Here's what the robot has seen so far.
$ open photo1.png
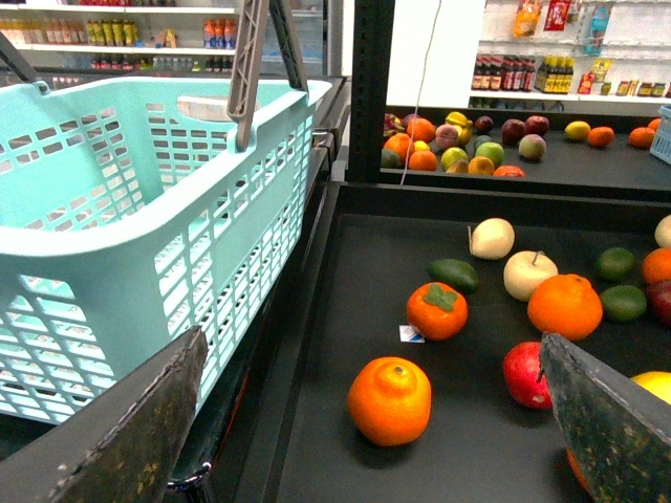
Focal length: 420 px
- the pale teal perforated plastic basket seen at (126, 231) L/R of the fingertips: left
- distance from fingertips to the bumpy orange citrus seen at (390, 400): 14.4 inches
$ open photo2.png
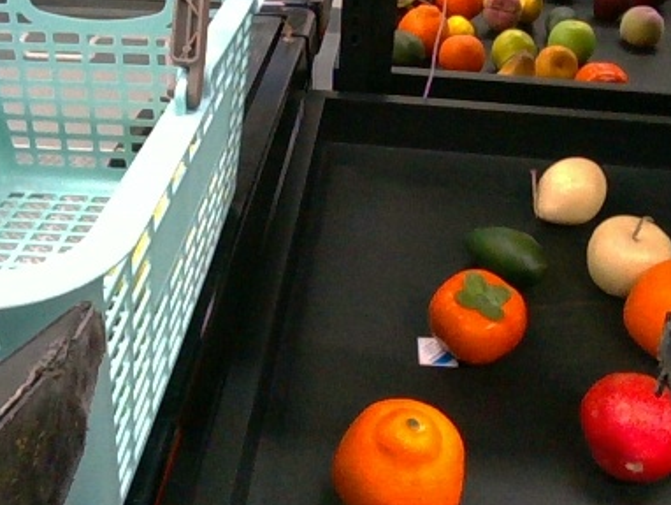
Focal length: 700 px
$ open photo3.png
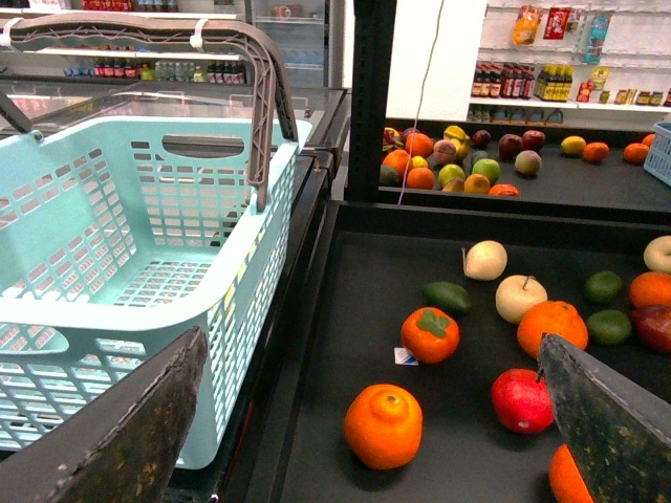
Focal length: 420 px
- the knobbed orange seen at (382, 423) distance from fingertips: 15.4 inches
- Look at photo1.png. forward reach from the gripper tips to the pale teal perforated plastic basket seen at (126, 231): 3.4 inches
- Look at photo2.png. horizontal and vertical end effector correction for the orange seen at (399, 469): right 1.7 inches, down 12.6 inches
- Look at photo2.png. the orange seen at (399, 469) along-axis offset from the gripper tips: 8.8 inches
